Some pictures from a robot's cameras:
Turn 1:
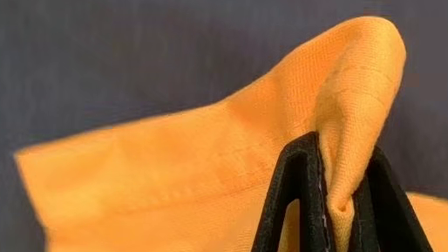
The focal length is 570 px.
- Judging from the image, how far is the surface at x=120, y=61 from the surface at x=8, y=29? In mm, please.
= 34
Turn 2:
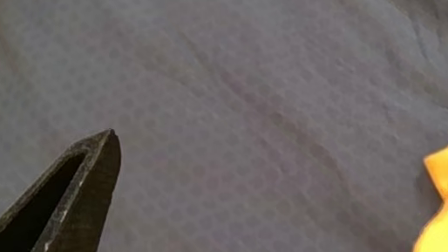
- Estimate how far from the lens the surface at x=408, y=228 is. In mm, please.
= 233
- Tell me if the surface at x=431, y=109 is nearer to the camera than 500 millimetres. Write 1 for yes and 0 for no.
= 1
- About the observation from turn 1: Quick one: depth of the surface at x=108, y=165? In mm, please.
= 157
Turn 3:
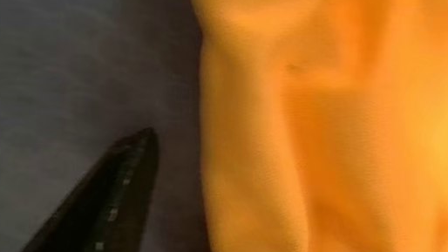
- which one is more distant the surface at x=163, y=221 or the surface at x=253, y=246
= surface at x=163, y=221
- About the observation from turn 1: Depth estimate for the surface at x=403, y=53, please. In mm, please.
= 123
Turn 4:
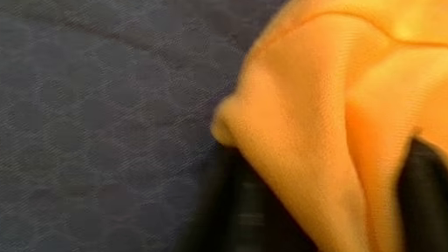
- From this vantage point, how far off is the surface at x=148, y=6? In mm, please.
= 142
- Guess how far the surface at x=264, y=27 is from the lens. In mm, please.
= 147
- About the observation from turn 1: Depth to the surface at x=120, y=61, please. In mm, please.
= 171
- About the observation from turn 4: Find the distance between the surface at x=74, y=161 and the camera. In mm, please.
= 127
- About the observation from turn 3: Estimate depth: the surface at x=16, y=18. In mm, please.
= 118
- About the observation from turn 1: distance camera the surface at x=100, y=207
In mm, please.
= 154
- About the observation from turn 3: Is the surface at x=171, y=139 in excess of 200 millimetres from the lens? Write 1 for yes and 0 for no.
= 0
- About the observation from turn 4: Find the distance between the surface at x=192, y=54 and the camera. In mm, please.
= 140
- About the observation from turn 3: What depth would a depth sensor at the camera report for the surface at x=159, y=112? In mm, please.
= 128
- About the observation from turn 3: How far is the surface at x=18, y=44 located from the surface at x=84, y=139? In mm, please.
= 23
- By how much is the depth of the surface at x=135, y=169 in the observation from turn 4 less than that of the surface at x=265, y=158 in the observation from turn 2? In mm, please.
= 131
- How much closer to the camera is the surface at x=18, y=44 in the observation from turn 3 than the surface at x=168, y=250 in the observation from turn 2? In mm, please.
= 129
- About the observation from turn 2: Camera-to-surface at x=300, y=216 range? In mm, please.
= 244
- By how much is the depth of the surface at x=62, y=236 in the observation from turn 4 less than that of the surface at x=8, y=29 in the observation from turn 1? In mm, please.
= 51
